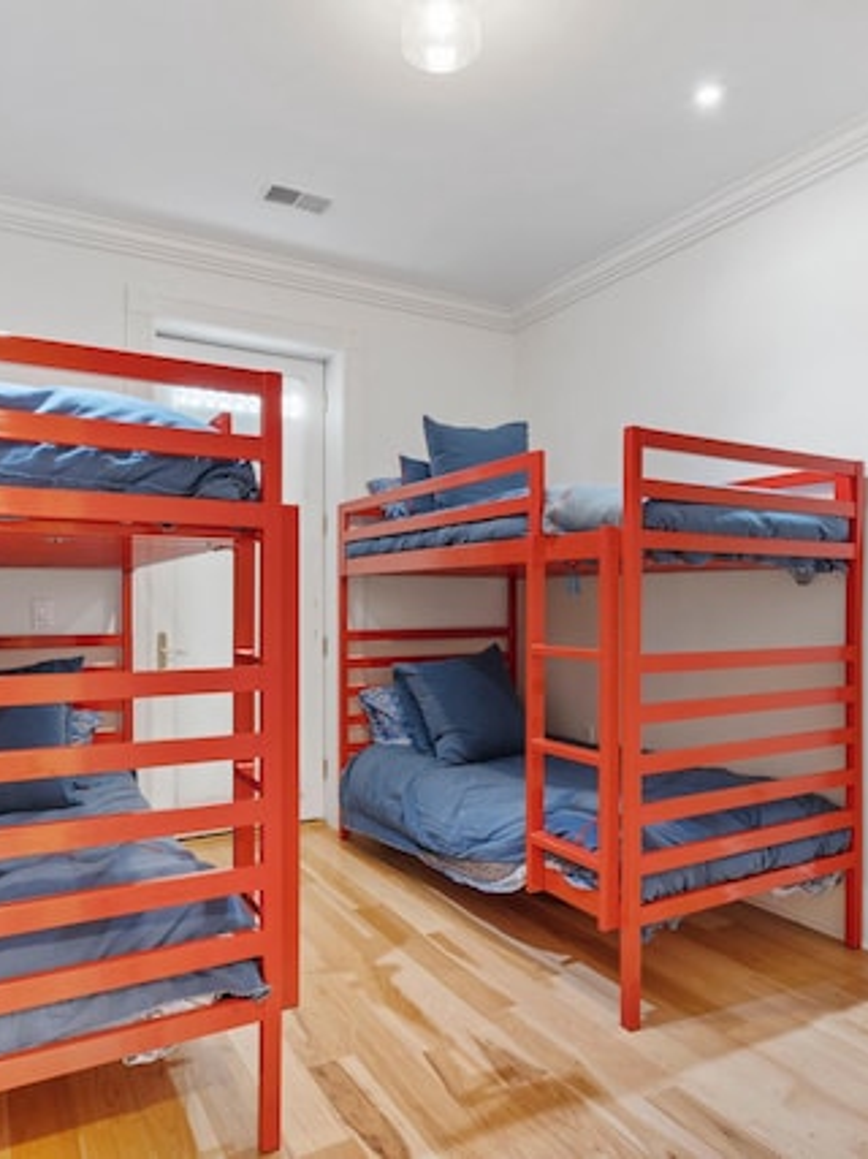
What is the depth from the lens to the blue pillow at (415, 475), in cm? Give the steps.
Edges: (406, 455), (416, 514)
Actual span across the line of sight ≈ 24.5 cm
Apparent span = √((416 − 406)² + (514 − 455)²) = 60 px
Focal length ≈ 810 px
Depth = focal length × actual span ÷ apparent span = 810 × 24.5 ÷ 60 = 330.8 cm
